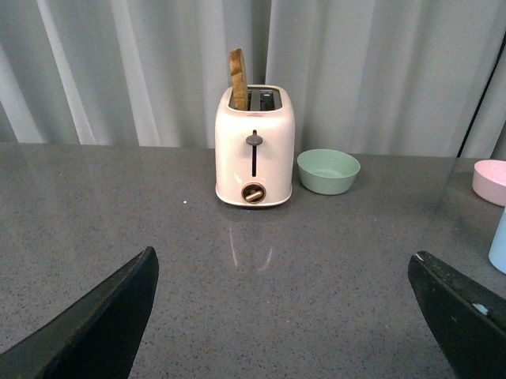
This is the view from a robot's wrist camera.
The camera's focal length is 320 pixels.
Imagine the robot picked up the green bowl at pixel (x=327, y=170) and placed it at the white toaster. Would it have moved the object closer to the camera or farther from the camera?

closer

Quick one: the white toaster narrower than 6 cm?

nope

